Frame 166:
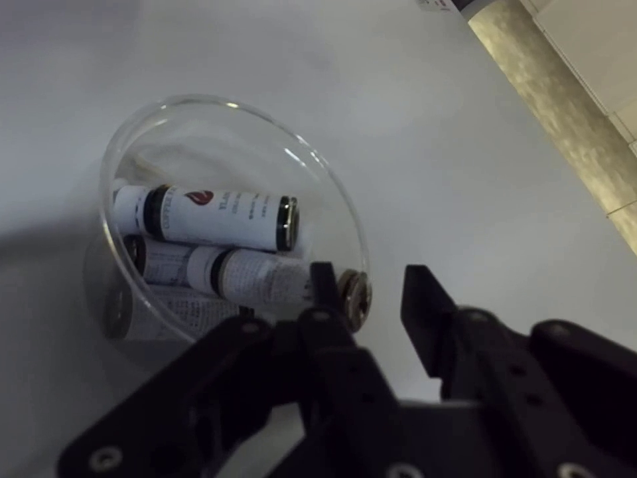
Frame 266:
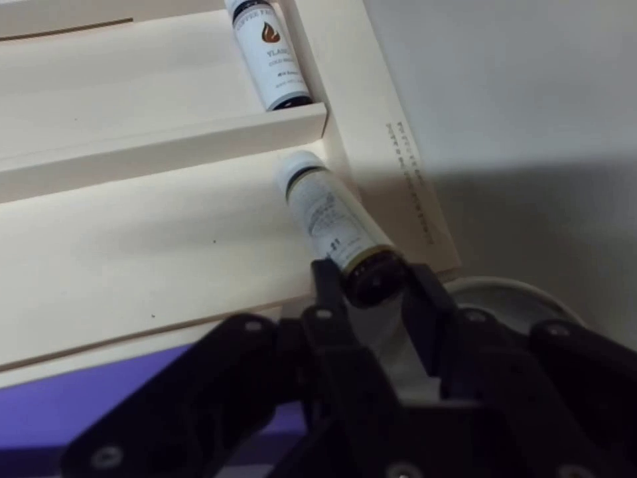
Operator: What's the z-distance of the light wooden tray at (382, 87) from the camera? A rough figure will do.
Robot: 242 millimetres
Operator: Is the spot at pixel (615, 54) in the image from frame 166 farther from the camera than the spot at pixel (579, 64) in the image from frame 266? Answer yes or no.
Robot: yes
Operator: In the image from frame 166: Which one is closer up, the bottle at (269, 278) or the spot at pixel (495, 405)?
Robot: the spot at pixel (495, 405)
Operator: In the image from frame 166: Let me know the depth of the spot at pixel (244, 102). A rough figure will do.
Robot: 334 millimetres
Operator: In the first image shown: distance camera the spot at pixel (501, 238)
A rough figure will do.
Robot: 468 millimetres
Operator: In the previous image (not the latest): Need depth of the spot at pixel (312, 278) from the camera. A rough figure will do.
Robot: 157 millimetres
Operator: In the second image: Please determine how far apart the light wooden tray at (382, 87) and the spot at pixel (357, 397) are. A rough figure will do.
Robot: 186 millimetres
